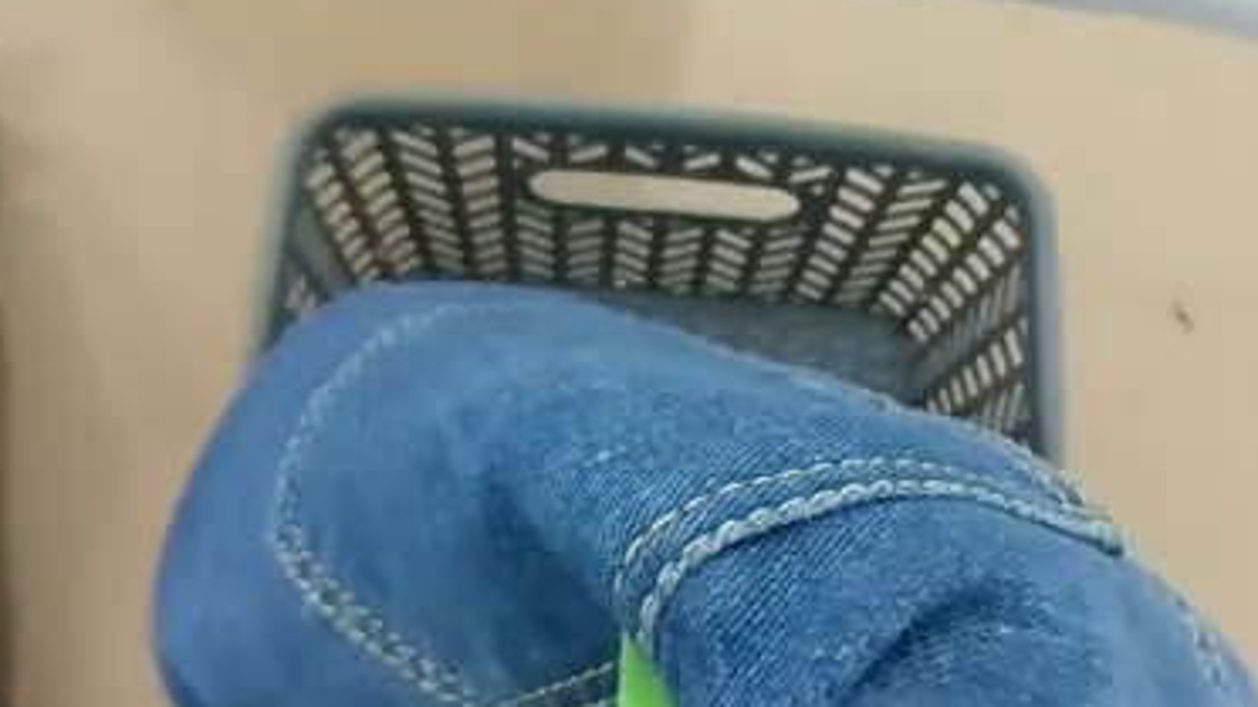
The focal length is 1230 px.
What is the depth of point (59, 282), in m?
0.416
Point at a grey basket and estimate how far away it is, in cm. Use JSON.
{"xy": [867, 258], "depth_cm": 41.7}
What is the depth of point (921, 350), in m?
0.453
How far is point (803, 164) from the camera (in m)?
0.357
